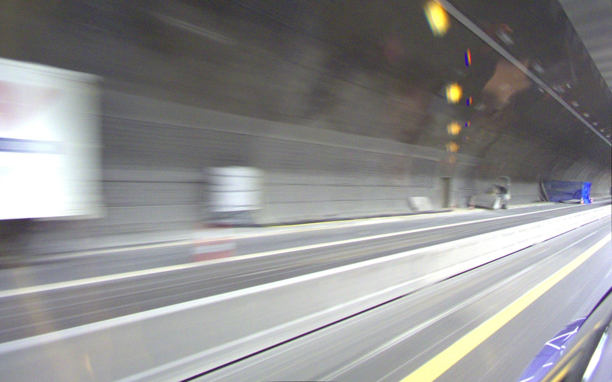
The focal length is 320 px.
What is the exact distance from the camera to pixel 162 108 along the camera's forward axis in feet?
29.6

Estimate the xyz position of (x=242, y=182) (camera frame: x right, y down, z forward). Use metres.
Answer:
(-1.89, -0.15, 10.06)

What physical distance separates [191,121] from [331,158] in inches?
251

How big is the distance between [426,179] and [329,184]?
8514 mm

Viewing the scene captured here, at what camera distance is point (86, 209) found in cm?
811

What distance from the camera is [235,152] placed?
10.9 m

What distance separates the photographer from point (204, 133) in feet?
33.0

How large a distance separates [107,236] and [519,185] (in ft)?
115

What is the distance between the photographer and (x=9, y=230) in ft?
17.2

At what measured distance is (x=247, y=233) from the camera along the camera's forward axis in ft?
31.0

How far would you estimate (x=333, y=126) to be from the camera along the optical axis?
13.2 metres

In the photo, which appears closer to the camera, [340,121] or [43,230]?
[43,230]

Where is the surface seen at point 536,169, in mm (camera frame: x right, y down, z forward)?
(25052, -1842, 33780)

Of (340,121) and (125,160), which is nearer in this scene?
(125,160)

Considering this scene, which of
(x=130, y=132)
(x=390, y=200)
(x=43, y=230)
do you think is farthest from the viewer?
(x=390, y=200)

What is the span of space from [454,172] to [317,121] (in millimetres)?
13376

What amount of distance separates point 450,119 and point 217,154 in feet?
45.1

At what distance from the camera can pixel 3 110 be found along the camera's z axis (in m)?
4.52

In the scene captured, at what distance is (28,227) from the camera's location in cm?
535

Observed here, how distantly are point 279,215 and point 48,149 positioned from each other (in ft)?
25.6

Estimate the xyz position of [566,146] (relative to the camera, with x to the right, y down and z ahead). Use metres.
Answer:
(28.75, -4.25, 34.39)

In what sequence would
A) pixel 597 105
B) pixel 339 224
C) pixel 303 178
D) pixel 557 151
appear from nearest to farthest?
1. pixel 339 224
2. pixel 303 178
3. pixel 597 105
4. pixel 557 151
